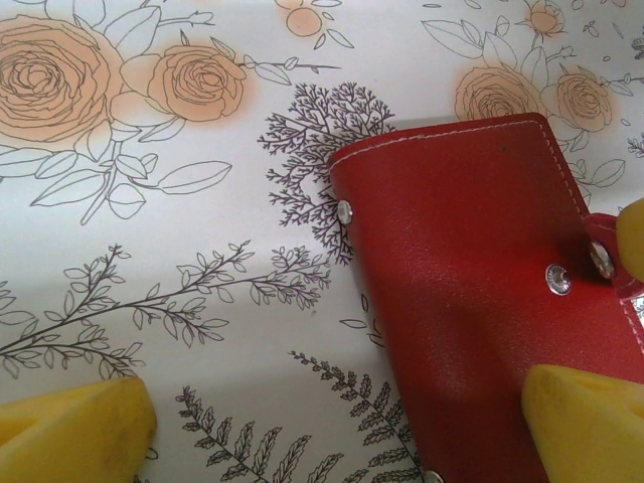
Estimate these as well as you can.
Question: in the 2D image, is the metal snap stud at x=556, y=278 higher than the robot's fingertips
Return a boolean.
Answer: True.

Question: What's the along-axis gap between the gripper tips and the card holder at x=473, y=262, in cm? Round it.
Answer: About 2 cm.

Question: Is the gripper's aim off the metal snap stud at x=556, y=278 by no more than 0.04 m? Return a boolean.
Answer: False

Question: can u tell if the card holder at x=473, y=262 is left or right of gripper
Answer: Right.

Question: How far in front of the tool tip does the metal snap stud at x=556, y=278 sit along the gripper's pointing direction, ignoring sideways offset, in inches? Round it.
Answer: About 1 in.

